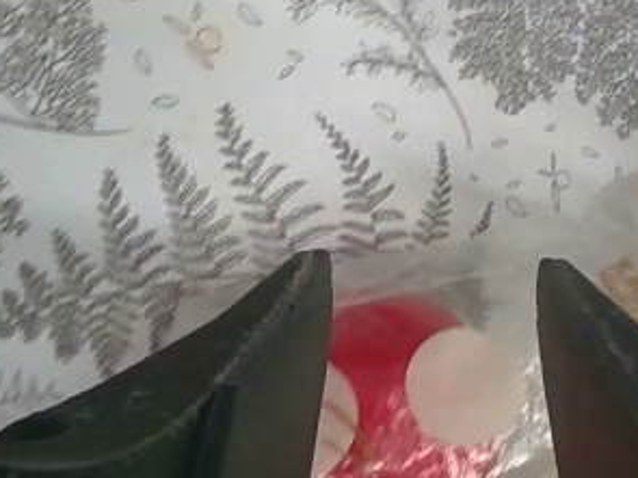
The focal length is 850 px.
Operator: Work out how far the surface at (517, 37) is from the camera's viewpoint. No need to be exact. Say it as you would aloud.
Robot: Twenty-eight centimetres
Operator: Under 24 centimetres from the camera, the surface at (171, 349)? (Y/N)
Robot: Y
Operator: what's the real distance the surface at (171, 349) to the surface at (152, 148)
No need to be exact. Say it as you would aloud.
Robot: Fifteen centimetres
Operator: For the log: distance between the surface at (226, 178) and the surface at (517, 37)? No need to be exact. Say it as you would aloud.
Robot: Eleven centimetres
Operator: How much is the distance from the surface at (403, 230) to the surface at (44, 299)? No need to be exact. Say it as you would aloud.
Robot: Eleven centimetres
